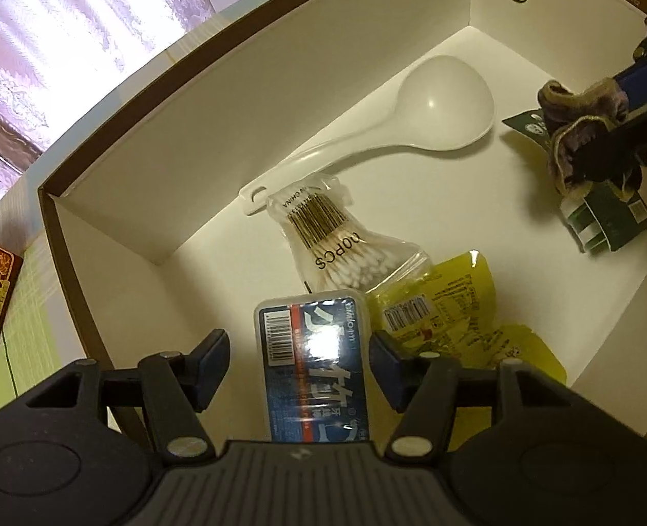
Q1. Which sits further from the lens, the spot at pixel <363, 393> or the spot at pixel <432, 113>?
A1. spot at pixel <432, 113>

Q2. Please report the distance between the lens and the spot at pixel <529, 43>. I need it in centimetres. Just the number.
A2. 24.3

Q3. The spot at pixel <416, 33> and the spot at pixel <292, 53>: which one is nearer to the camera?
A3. spot at pixel <292, 53>

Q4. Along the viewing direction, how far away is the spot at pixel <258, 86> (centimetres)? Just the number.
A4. 19.8

